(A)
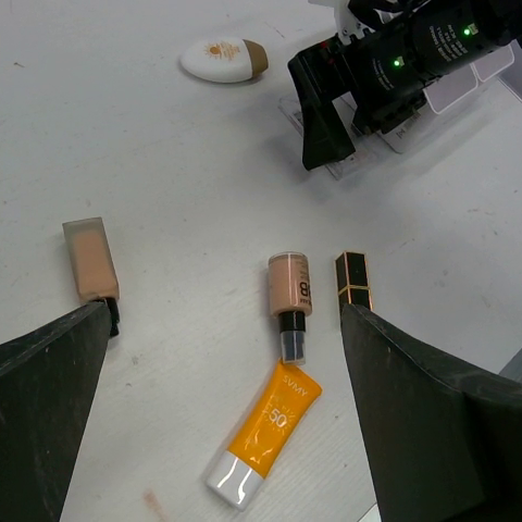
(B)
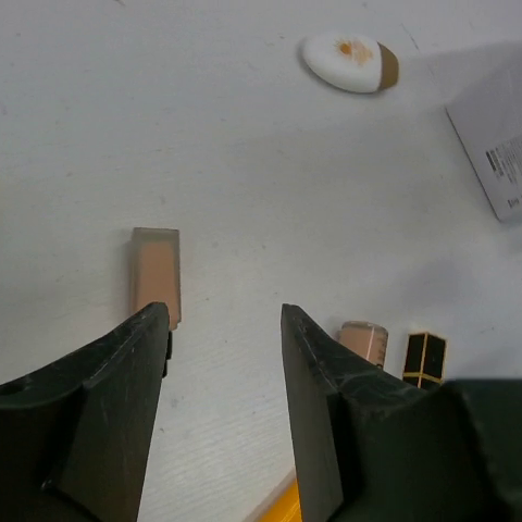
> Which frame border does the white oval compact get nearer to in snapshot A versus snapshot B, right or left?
left
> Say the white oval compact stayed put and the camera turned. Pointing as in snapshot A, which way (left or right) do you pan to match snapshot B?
left
